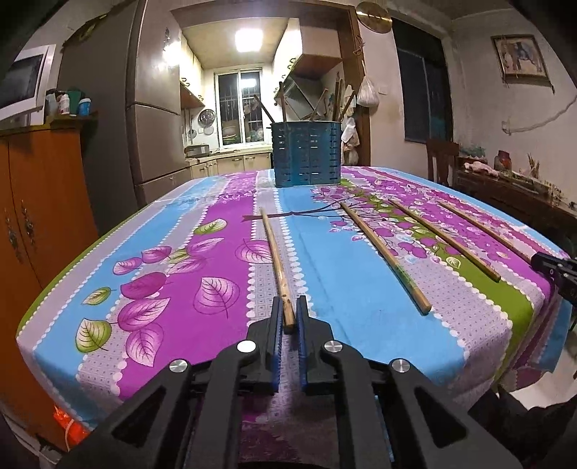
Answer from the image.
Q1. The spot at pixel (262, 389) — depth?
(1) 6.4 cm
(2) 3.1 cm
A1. 1

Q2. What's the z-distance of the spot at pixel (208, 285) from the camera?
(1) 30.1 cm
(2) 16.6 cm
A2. 2

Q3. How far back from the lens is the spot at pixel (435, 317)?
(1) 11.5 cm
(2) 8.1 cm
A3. 1

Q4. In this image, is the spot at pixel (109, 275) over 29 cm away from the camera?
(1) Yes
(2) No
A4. 2

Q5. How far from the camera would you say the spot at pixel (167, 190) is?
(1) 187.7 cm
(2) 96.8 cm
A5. 2

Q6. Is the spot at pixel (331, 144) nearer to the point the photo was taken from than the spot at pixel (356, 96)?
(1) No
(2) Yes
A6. 2

